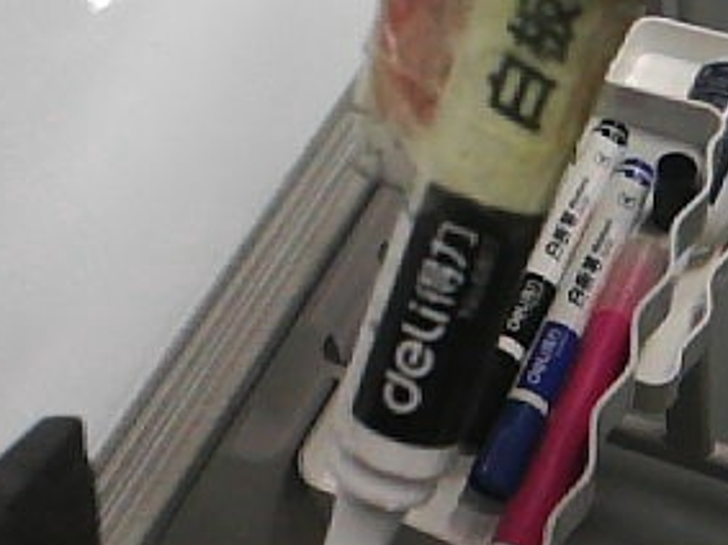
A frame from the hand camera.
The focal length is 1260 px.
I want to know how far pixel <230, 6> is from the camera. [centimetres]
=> 28.8 centimetres
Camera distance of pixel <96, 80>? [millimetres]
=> 267 millimetres
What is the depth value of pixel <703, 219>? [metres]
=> 0.471 metres
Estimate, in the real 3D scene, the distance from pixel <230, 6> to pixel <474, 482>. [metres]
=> 0.199 metres
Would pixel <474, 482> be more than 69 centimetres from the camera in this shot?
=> No
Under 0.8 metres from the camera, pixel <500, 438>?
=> Yes
